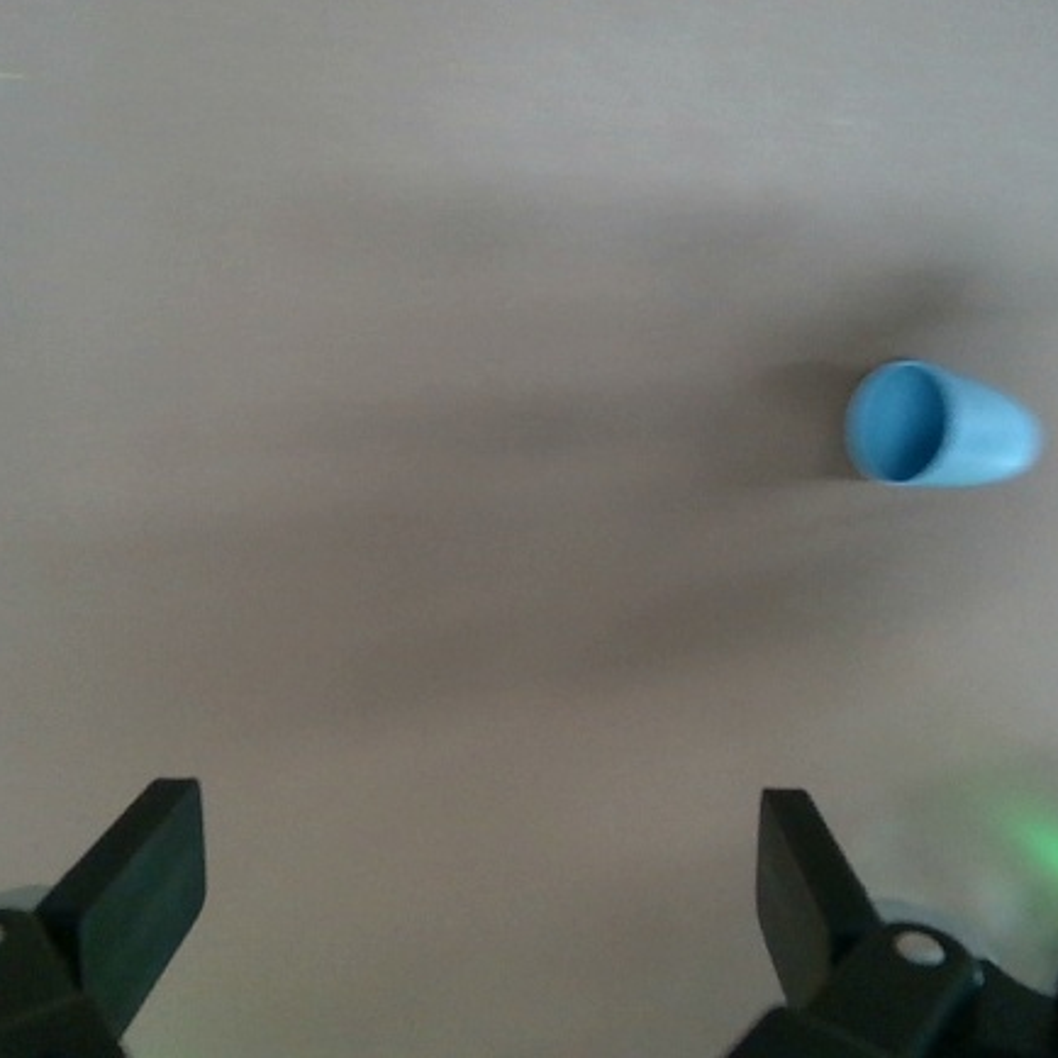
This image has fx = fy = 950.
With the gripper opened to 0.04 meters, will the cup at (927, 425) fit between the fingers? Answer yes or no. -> No
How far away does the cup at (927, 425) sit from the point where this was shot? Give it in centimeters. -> I'd estimate 62.2 centimeters.
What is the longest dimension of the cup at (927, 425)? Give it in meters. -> My estimate is 0.129 meters.
